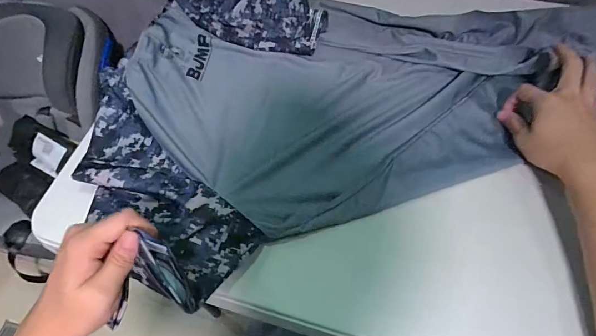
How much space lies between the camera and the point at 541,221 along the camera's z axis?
42.0 cm

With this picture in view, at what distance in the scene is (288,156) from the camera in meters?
0.455

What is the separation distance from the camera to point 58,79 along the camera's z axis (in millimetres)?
856

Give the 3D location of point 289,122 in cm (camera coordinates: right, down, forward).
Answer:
(-1.3, -6.0, 48.7)

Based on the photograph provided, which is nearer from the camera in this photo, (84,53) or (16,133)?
(84,53)

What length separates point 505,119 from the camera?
48.8cm

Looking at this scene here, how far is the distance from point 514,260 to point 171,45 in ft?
1.815

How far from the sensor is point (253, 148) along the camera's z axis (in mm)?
459

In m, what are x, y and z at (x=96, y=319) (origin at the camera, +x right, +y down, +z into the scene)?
(-0.167, 0.125, 0.287)

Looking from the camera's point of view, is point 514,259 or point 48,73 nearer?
point 514,259

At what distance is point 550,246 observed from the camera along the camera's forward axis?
405 millimetres

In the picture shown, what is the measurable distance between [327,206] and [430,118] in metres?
0.199

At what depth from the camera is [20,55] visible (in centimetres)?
94.2

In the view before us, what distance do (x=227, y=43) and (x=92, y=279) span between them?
401 mm

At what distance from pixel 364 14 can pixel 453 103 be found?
0.677ft

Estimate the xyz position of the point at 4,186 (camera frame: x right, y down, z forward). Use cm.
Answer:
(-87.6, 5.6, 103.8)

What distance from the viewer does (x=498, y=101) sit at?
518 mm

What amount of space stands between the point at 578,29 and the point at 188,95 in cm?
59.3

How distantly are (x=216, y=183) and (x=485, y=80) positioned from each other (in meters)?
0.406

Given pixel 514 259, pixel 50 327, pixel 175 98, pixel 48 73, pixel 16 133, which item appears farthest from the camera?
pixel 16 133

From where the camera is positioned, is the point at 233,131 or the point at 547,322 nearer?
the point at 547,322

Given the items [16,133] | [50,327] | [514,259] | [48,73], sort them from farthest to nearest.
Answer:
[16,133], [48,73], [514,259], [50,327]

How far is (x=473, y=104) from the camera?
0.512 meters
